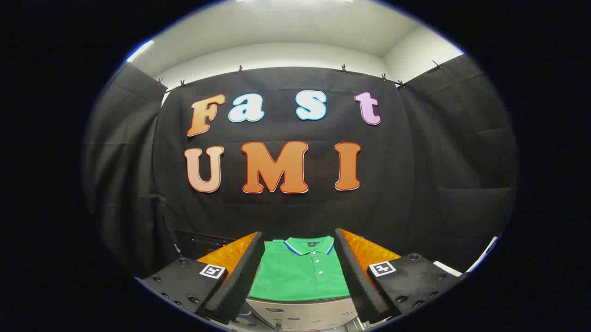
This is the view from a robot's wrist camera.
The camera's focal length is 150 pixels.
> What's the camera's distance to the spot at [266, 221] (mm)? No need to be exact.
806 mm.
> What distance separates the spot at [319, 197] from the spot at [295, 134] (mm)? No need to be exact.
427 mm.
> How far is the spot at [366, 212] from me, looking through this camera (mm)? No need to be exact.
837 mm.
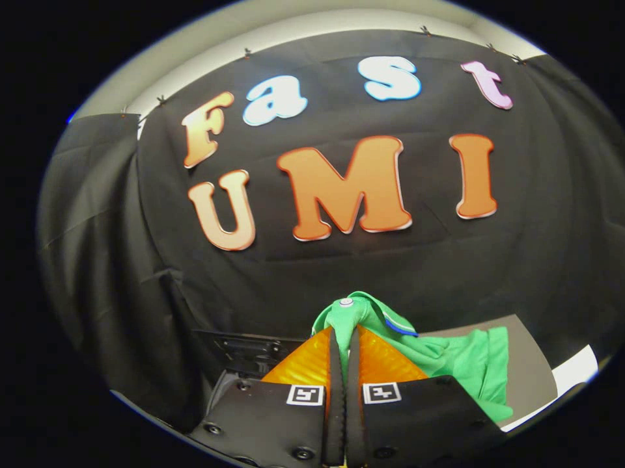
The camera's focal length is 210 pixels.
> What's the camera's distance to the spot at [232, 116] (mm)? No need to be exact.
597 mm.
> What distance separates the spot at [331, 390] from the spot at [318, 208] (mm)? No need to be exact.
577 mm.
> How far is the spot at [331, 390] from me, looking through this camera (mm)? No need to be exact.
67 mm.
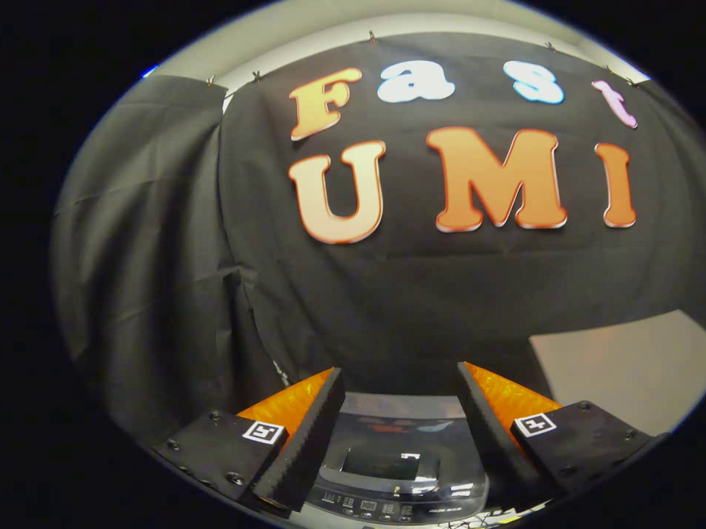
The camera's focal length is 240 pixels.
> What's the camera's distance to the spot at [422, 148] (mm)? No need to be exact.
528 mm.
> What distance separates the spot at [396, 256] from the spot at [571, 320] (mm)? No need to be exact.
600 mm.
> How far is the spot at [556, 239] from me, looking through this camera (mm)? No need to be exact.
450 mm.
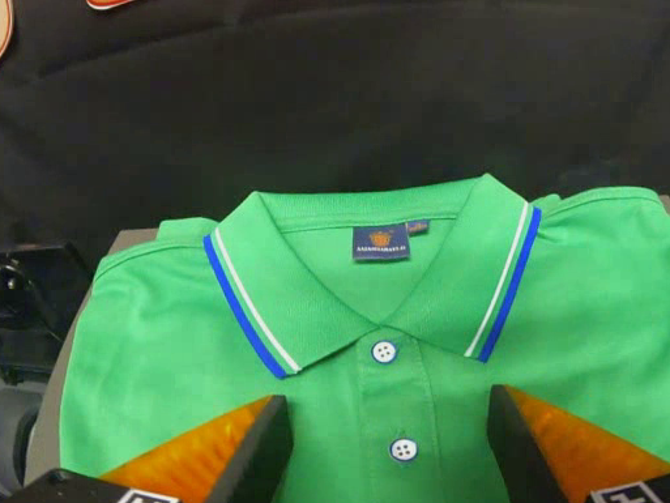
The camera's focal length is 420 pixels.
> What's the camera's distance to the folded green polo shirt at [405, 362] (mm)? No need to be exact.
166 mm.
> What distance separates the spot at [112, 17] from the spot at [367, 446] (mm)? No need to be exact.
599 mm.
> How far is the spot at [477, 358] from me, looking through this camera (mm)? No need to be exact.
161 mm.
